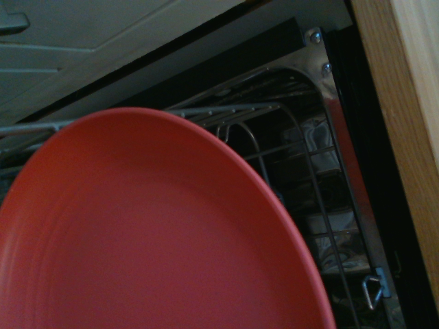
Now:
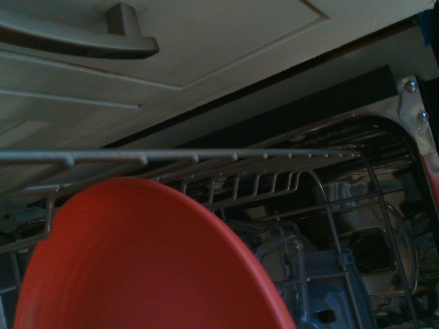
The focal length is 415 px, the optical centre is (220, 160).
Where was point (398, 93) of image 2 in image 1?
[304, 45]
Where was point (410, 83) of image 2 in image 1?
[315, 35]
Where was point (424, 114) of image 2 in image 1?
[328, 65]
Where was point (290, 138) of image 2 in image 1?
[215, 93]
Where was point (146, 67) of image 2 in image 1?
[44, 35]
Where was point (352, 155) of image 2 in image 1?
[272, 107]
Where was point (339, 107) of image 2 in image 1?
[254, 61]
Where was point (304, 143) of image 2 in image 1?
[231, 97]
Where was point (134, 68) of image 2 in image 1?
[32, 36]
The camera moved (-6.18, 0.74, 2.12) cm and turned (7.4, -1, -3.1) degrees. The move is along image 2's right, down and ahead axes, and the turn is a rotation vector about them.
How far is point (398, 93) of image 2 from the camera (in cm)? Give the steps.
In image 1: (304, 45)
Lens distortion: small
With the camera's turn undone = (304, 45) rotated by (-7.4, 1, 3.1) degrees = (314, 105)
Parallax in x = 314 - 398 = -84 px
Pixels from centre = 314 - 220 = 94 px
Depth = (focal length * move right - pixels from centre * move ahead) / parallax = (415 * (-6.18) - 94 * 2.12) / (-84) = (-2564.7 - 199.28) / (-84) = -2763.98 / (-84) = 32.9 cm
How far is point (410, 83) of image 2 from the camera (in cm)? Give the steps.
In image 1: (315, 35)
Lens distortion: small
With the camera's turn undone = (315, 35) rotated by (-7.4, 1, 3.1) degrees = (325, 96)
Parallax in x = 325 - 410 = -85 px
Pixels from centre = 325 - 220 = 105 px
Depth = (focal length * move right - pixels from centre * move ahead) / parallax = (415 * (-6.18) - 105 * 2.12) / (-85) = (-2564.7 - 222.6) / (-85) = -2787.3 / (-85) = 32.8 cm
